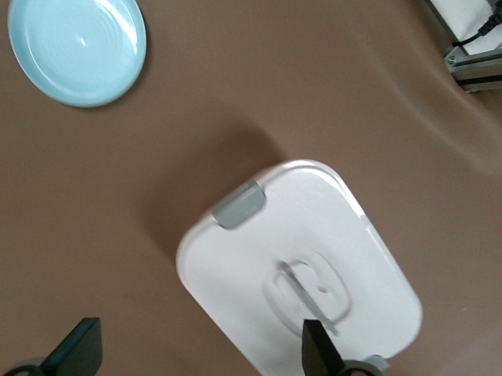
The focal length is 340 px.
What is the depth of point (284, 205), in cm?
41.3
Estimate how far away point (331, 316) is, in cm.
46.1
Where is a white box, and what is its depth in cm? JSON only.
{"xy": [308, 258], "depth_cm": 43.6}
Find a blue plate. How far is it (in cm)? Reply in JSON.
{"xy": [77, 47], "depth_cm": 48.7}
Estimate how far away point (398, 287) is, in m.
0.46
